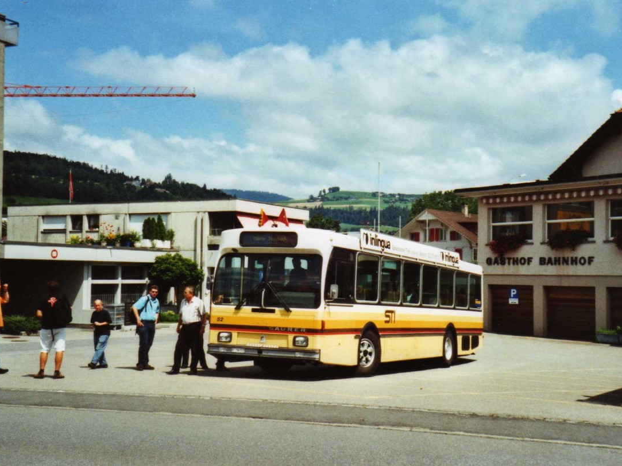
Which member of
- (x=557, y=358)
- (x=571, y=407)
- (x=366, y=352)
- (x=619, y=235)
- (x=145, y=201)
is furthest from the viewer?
(x=145, y=201)

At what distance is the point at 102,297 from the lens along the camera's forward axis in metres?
37.6

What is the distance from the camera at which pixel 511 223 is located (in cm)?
3581

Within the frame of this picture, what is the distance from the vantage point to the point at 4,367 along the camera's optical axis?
16.8 metres

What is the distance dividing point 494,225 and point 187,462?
104 ft

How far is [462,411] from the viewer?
10.9 metres

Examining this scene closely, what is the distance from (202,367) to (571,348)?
1767cm

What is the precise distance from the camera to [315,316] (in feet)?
45.4

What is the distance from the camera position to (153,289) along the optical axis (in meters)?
16.5

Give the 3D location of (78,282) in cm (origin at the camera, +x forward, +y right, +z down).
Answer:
(3577, -1115, 235)

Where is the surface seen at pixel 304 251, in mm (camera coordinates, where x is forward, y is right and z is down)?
(14244, -132, 347)

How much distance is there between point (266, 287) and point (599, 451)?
7514 millimetres

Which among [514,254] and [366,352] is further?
[514,254]

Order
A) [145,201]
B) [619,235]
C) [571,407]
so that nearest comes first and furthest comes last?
[571,407] < [619,235] < [145,201]

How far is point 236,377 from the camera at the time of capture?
589 inches

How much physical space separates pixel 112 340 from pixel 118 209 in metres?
34.5

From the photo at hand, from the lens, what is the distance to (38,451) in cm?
739

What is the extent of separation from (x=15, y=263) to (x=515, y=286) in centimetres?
2418

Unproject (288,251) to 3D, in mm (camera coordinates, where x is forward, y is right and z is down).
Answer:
(14318, -431, 348)

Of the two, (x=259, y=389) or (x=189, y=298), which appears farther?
(x=189, y=298)

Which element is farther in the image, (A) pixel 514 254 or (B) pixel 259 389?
(A) pixel 514 254

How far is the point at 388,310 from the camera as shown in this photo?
16.2 m

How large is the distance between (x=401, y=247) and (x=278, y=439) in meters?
9.46
